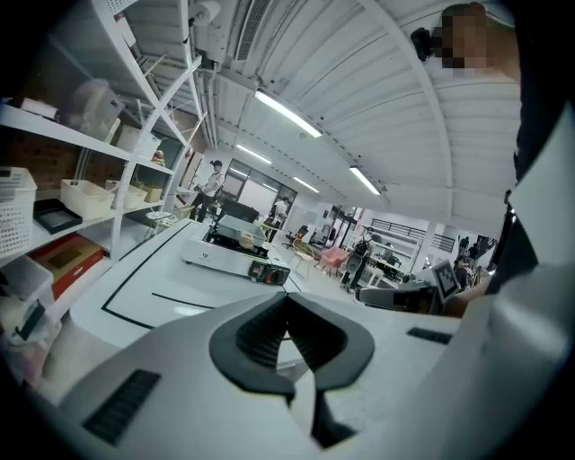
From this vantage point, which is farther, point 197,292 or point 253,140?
point 253,140

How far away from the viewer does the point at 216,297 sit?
0.886 feet

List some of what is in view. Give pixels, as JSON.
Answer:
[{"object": "white ribbed ceiling", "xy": [386, 82]}]

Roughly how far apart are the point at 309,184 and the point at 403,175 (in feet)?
9.96

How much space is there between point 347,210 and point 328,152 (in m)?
2.43

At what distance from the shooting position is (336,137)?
7.507 feet

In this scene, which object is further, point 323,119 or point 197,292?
point 323,119

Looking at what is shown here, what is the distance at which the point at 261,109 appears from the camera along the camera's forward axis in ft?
7.31

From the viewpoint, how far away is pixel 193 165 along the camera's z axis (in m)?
3.38

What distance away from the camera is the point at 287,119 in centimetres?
234.9

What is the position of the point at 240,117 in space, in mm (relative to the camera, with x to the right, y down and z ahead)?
(-1150, -2744, 2698)

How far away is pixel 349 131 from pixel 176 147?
2.73 metres

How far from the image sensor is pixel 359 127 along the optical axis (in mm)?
1763

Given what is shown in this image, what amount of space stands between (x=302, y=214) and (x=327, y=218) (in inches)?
36.84

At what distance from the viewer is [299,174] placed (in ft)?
15.25

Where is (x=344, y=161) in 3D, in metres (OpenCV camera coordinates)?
(1.231, -1.436, 2.605)

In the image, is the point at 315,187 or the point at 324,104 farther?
the point at 315,187

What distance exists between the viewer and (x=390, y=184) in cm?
281.7
